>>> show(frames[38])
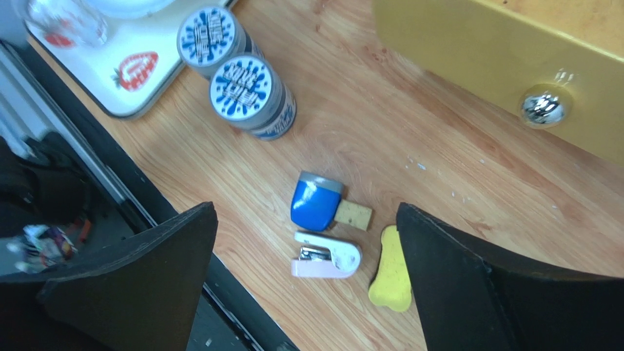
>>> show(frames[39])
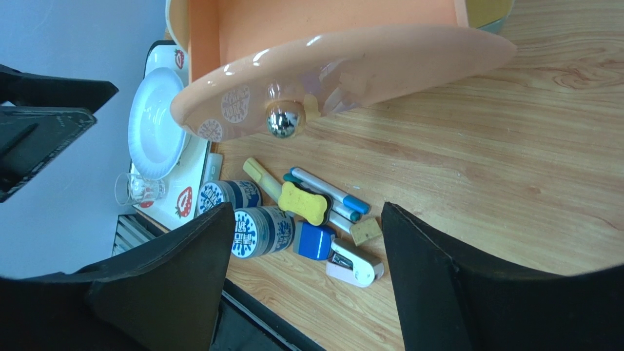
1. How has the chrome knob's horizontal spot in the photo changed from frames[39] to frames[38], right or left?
Right.
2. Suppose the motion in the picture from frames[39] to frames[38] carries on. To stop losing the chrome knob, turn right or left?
Right.
